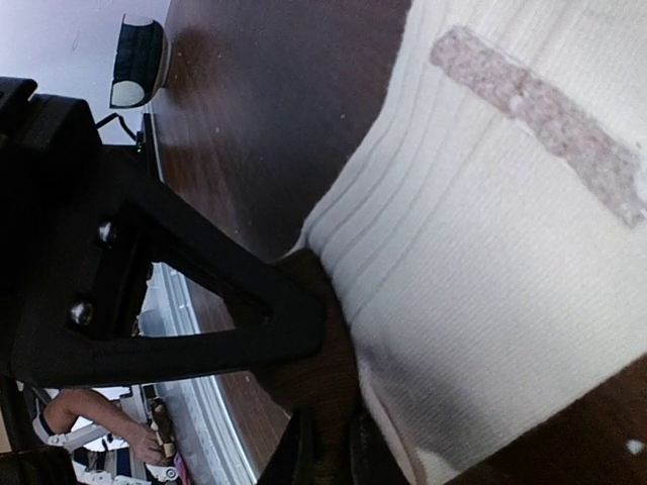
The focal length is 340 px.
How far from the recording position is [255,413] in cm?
16.3

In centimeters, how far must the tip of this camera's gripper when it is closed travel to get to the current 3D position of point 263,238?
7.7

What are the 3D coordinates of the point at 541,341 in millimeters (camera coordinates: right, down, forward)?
(38, 18, 51)

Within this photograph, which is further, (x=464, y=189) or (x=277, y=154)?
(x=277, y=154)

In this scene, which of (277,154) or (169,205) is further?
(277,154)

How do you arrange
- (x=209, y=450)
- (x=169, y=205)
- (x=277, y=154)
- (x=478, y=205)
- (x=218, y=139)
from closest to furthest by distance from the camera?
1. (x=478, y=205)
2. (x=169, y=205)
3. (x=277, y=154)
4. (x=218, y=139)
5. (x=209, y=450)

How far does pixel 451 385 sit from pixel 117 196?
0.091 metres

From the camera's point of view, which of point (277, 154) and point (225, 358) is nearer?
point (225, 358)

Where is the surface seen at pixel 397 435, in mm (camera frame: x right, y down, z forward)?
(18, 51, 78)

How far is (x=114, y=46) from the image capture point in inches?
16.71

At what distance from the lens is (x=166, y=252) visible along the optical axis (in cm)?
10.4

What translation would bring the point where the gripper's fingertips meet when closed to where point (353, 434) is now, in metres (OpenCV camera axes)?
(0.004, -0.007, -0.018)

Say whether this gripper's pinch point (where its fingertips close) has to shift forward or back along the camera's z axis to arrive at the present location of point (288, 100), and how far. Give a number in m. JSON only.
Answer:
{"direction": "forward", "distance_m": 0.025}

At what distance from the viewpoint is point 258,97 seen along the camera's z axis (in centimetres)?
13.6

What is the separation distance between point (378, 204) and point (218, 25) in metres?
0.182

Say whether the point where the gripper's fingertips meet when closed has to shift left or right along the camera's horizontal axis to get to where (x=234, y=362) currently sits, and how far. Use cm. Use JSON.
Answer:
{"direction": "left", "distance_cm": 2.5}

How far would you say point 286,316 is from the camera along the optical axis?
3.48 inches

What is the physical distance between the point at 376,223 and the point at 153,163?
36.6cm

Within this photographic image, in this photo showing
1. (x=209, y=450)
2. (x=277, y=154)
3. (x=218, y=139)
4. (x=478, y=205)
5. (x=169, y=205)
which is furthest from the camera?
(x=209, y=450)

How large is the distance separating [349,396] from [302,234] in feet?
0.172

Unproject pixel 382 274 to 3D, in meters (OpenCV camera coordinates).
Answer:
(0.013, 0.008, 0.082)

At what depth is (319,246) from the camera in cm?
10.3

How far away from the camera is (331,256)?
0.099 meters

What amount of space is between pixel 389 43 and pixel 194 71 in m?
0.208

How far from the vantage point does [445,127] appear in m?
0.066

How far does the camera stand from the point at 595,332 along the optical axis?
0.043 meters

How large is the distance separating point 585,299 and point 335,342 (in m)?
0.063
